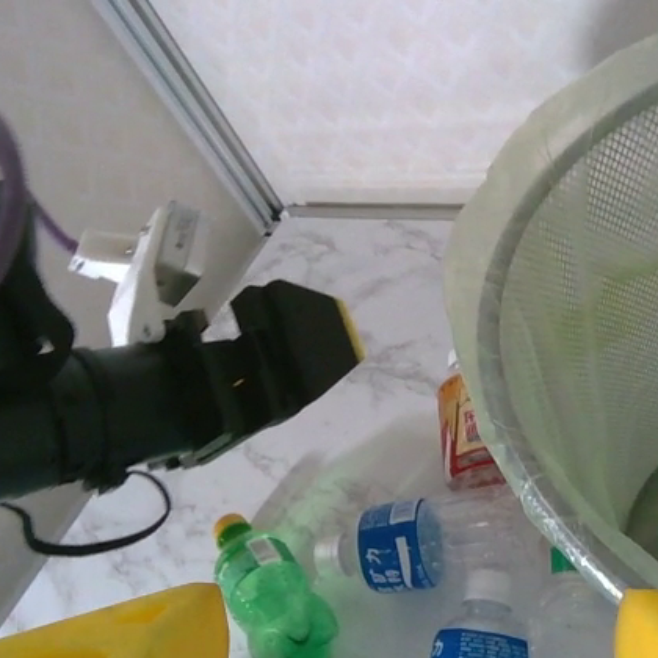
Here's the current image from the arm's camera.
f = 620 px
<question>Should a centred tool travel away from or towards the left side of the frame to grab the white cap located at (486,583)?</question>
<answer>away from</answer>
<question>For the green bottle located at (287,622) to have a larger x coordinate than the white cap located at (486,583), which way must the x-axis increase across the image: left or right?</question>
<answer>left</answer>
